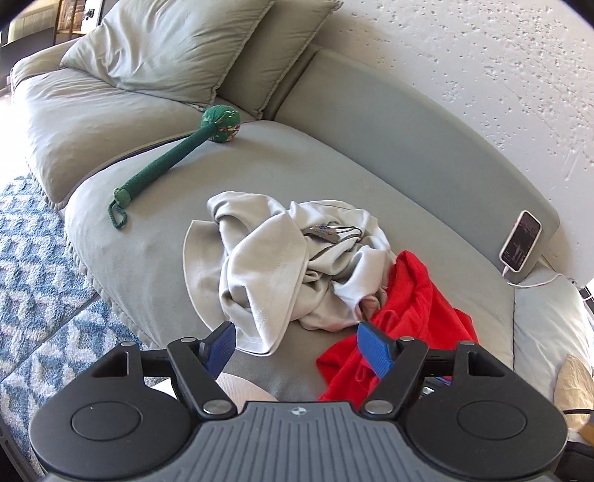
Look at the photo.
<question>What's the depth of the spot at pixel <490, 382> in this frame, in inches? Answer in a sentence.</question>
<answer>The distance from the camera to the spot at pixel <490, 382> is 2.4 in.</answer>
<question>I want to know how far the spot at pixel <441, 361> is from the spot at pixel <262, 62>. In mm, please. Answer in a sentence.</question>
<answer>The distance separating the spot at pixel <441, 361> and the spot at pixel <262, 62> is roughly 806 mm.</answer>
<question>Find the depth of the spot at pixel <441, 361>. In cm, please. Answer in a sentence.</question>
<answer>In camera coordinates, the spot at pixel <441, 361> has a depth of 8.6 cm.</answer>
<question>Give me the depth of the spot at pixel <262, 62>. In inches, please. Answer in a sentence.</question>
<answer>Along the camera's viewing axis, the spot at pixel <262, 62> is 24.2 in out.</answer>
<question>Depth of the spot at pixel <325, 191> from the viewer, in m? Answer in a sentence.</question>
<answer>The range from the camera to the spot at pixel <325, 191> is 0.508 m.</answer>
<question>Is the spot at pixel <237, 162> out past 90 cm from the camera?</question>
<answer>No</answer>
